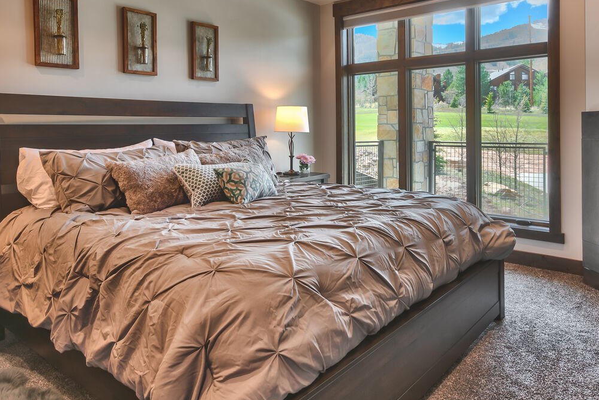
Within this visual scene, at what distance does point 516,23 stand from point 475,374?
2.98 metres

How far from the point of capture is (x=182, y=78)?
12.4ft

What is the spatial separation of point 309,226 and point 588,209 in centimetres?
244

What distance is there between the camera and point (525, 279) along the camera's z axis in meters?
3.66

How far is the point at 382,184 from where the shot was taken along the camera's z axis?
4981 millimetres

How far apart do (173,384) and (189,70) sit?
296 centimetres

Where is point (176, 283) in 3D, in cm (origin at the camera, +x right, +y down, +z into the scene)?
(-39, 25, 156)

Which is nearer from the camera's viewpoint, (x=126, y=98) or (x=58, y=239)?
(x=58, y=239)

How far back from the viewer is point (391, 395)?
1.91 metres

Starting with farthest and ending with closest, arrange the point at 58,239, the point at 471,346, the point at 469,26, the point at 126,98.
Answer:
the point at 469,26 > the point at 126,98 > the point at 471,346 > the point at 58,239

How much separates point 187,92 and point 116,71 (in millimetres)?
648

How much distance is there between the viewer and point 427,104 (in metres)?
4.51

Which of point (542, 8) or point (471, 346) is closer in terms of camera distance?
point (471, 346)

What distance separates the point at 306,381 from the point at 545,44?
3.48 meters

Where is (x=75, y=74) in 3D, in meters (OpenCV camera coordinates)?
(-1.55, -0.89, 3.13)

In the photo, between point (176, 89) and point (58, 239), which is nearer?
point (58, 239)

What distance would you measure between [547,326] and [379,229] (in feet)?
4.95

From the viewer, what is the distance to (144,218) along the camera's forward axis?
241 centimetres

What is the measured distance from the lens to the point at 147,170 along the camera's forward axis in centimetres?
275

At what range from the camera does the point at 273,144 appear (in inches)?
186

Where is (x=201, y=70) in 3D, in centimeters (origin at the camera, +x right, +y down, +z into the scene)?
(-84, -114, 387)

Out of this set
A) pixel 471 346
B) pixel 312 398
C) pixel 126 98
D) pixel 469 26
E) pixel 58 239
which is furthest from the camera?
pixel 469 26

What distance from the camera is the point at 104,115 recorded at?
10.6ft
